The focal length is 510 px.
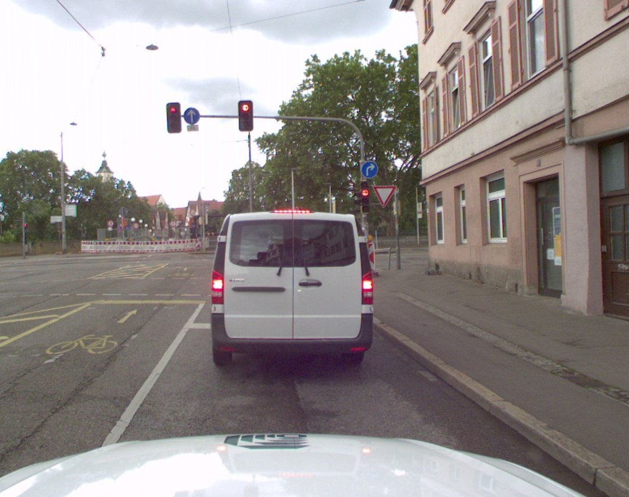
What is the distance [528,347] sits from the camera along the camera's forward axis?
7.20 metres

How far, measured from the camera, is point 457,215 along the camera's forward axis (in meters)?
16.7

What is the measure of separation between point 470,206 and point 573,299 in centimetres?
571

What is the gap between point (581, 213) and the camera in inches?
385

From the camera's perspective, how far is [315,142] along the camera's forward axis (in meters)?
41.4

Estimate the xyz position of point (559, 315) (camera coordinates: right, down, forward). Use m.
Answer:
(4.22, 1.16, 9.46)

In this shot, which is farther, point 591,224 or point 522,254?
point 522,254

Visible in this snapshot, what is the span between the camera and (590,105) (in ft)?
30.7

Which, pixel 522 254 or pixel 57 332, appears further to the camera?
pixel 522 254

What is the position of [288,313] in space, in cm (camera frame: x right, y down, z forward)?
(-31, 69, 547)

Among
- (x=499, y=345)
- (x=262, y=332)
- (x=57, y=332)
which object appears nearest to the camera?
(x=262, y=332)

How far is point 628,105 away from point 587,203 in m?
1.79

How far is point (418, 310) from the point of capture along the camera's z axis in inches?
403

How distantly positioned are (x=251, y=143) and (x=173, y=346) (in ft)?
131

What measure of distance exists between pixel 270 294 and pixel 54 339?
13.4 feet

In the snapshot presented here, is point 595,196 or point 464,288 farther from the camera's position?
point 464,288

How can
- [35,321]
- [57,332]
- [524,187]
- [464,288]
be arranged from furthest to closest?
[464,288], [524,187], [35,321], [57,332]

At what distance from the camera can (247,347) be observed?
538 centimetres

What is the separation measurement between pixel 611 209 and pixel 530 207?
254 centimetres

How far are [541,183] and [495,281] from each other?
289 centimetres

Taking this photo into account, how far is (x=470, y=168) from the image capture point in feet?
50.0

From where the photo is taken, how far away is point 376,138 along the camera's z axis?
147ft

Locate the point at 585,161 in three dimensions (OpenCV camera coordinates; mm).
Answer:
(4739, -1531, 9611)
